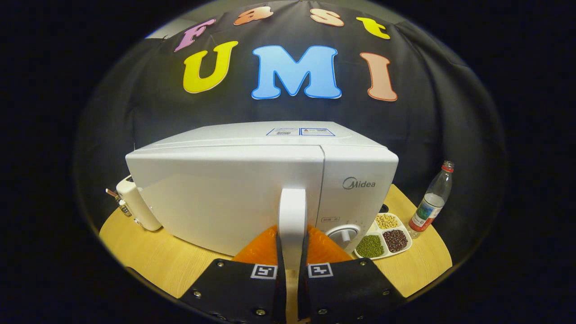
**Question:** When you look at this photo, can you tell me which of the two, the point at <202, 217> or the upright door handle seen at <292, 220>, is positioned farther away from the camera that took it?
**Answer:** the point at <202, 217>

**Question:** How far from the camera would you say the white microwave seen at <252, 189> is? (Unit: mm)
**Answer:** 122 millimetres

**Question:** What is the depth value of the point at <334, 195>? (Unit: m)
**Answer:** 0.123 metres

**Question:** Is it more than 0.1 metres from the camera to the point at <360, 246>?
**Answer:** yep

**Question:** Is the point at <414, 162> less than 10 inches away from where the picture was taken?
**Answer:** nope

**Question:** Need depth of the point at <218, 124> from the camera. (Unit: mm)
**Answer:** 539 millimetres

